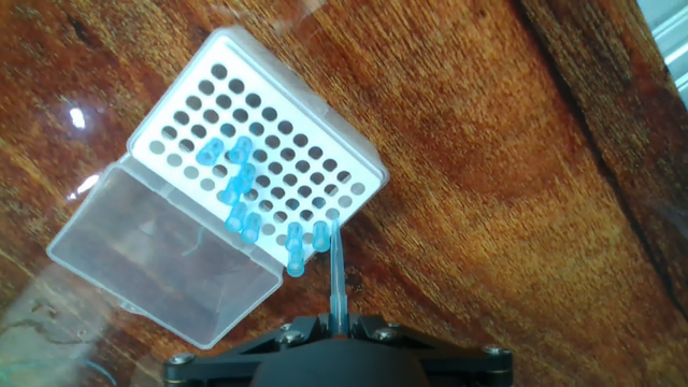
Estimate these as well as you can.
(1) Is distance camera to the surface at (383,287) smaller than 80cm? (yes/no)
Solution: yes
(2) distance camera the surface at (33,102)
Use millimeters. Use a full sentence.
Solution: The distance between the lens and the surface at (33,102) is 294mm.
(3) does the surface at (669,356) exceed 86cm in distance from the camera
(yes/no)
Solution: no
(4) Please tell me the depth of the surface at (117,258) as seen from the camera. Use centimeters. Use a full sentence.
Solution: Relative to the camera, the surface at (117,258) sits at a depth of 33.2cm.
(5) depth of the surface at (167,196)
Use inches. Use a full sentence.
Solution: The estimated depth of the surface at (167,196) from the camera is 10.7in.
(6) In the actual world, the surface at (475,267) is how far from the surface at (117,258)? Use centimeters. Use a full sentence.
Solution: In the real scene, the surface at (475,267) and the surface at (117,258) are separated by 25.3cm, point to point.
